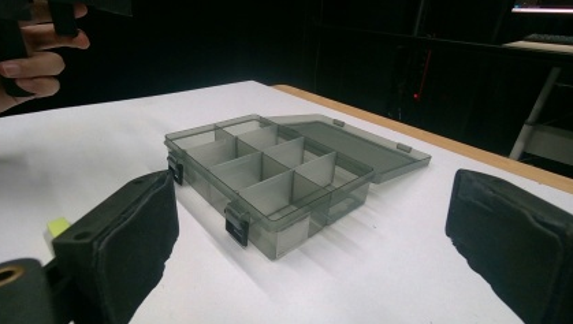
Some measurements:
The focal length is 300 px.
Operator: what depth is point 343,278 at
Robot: 22.3 centimeters.
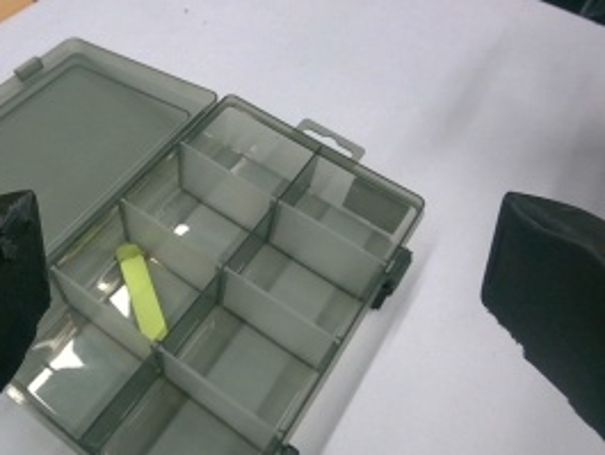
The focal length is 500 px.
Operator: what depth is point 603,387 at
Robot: 7.5 centimeters.
